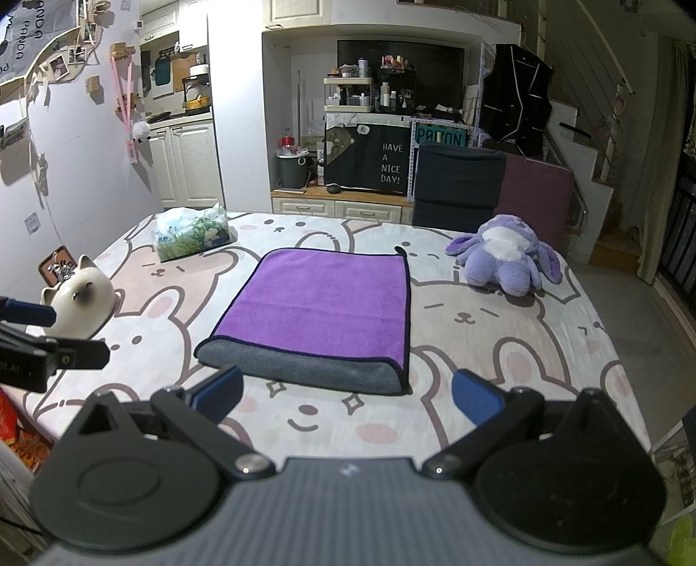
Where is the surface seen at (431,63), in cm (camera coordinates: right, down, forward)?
(60.0, -171.4, 189.6)

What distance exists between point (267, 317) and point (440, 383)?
0.283 metres

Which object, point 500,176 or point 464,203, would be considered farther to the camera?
point 464,203

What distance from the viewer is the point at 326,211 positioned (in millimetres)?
2364

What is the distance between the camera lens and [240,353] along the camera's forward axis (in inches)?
16.84

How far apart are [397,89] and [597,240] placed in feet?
6.306

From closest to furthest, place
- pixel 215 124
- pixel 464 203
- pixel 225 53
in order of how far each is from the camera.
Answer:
pixel 464 203, pixel 225 53, pixel 215 124

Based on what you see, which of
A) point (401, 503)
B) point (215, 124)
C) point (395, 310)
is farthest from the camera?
point (215, 124)

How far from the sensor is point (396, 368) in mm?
403

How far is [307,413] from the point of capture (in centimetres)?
37.8

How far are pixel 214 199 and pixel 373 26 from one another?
184.7cm

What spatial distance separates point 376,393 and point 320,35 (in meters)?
2.507

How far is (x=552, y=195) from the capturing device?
5.629 feet

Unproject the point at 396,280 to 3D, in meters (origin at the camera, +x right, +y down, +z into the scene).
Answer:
(0.085, -0.027, 0.593)

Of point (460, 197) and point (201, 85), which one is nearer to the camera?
point (460, 197)

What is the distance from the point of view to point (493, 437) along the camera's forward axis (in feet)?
0.209

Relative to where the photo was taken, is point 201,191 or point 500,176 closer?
point 500,176

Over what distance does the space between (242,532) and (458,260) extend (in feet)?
2.167

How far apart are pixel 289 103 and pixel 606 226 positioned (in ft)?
9.449

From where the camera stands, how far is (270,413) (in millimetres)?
374

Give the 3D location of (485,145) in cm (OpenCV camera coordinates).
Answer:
(87.5, -97.4, 181.8)

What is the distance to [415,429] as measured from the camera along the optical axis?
0.362 metres

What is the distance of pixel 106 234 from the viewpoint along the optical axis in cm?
97.2
